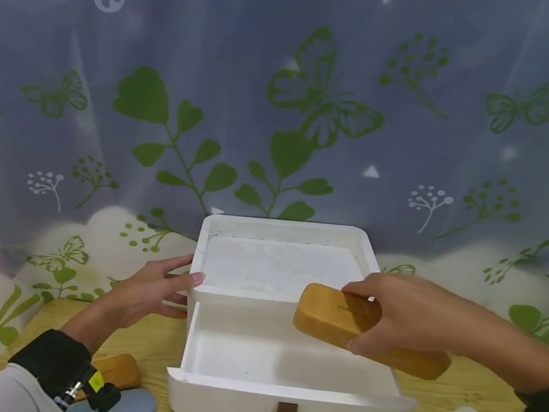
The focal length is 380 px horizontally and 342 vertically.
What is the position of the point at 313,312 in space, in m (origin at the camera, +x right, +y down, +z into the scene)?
(0.042, 0.131, 0.417)

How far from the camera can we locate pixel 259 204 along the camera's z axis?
630 millimetres

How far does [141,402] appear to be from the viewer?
1.752 ft

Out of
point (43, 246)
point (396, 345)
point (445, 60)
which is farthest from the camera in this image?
point (43, 246)

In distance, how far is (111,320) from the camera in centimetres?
40.5

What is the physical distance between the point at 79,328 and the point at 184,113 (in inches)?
13.34

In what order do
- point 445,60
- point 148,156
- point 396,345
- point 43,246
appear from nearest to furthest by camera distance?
point 396,345
point 445,60
point 148,156
point 43,246

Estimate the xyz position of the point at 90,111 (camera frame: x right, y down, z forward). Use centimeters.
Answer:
(-26.2, -15.2, 51.1)

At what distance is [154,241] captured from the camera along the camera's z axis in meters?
0.66

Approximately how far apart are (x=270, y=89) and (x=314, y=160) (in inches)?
5.30

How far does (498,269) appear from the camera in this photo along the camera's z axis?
658 mm

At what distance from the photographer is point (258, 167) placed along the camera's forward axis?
1.951 ft

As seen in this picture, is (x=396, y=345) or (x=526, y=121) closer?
(x=396, y=345)

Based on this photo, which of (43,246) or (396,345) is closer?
(396,345)

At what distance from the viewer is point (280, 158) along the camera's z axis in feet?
1.93

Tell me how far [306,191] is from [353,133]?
120 mm

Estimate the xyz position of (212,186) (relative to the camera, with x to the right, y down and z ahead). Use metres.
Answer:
(-0.103, -0.036, 0.613)

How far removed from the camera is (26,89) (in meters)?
0.47

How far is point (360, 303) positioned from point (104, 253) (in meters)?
0.48

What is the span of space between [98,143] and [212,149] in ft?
0.57

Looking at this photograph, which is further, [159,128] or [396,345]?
[159,128]

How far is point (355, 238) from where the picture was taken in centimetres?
66.1

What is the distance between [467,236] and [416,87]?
0.27m
